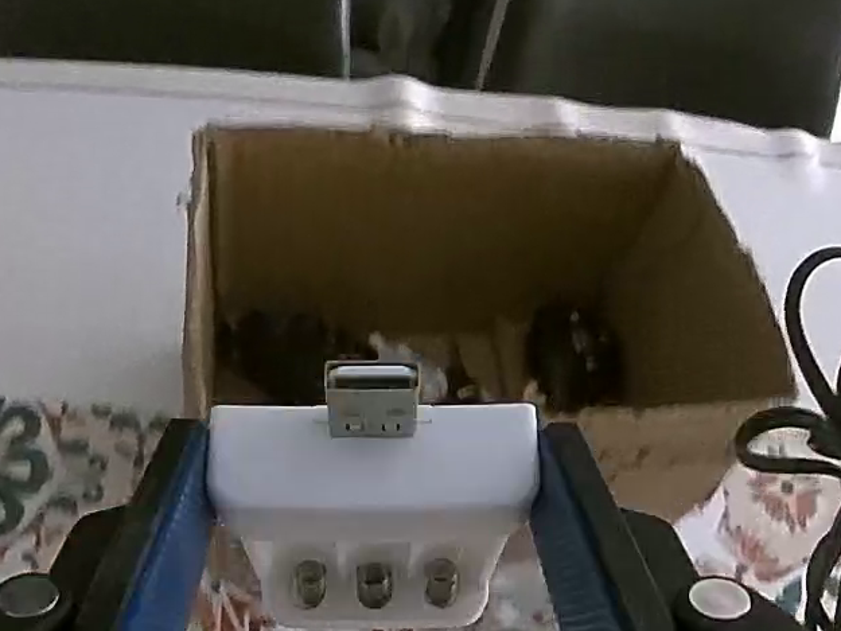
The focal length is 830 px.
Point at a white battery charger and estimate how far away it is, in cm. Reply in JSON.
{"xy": [369, 507], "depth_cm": 10.4}
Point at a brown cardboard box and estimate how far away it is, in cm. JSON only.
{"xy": [429, 240], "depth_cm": 41.7}
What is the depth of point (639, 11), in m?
0.789
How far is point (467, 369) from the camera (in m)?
0.460
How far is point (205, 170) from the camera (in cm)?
35.1
